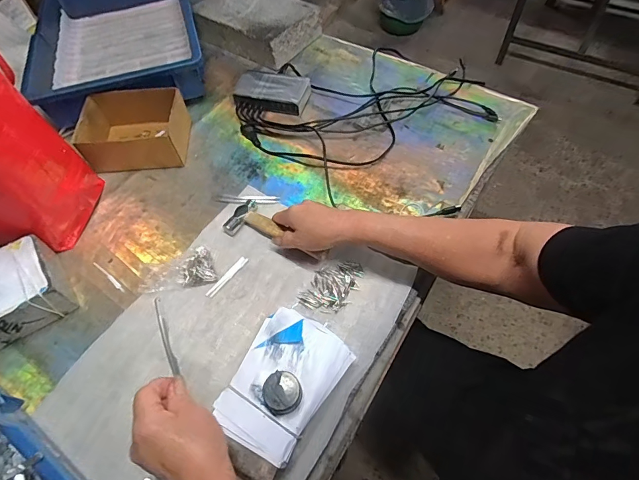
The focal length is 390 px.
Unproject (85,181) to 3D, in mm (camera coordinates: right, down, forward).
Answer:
(-349, -87, 579)

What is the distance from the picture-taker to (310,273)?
522mm

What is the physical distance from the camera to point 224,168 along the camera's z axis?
629mm

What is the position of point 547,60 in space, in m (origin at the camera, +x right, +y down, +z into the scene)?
(0.806, -0.631, 1.366)

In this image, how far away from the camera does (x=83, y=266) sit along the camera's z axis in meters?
0.547

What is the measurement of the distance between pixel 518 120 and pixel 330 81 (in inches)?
13.19

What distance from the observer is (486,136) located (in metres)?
0.623

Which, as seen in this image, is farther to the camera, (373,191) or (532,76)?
(532,76)

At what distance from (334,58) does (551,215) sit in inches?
30.83

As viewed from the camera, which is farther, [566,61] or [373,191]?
[566,61]

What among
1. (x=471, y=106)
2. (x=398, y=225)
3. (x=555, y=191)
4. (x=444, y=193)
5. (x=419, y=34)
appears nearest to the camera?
(x=398, y=225)

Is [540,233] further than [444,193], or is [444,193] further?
[444,193]

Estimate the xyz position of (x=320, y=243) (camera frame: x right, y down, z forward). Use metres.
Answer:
(0.002, 0.004, 0.475)

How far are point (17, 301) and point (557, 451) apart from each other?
0.556 meters

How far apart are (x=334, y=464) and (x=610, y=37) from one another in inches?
67.62

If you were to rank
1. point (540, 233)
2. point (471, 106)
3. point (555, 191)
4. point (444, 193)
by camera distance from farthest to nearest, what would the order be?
point (555, 191) > point (471, 106) > point (444, 193) > point (540, 233)

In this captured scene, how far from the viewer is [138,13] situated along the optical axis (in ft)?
2.779

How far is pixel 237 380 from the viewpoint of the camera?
1.368 feet

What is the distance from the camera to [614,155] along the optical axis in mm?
1171

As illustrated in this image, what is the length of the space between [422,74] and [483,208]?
1.809 feet

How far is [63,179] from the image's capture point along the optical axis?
0.527m

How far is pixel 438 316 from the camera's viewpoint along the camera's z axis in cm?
101.3

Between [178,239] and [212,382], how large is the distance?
210 millimetres
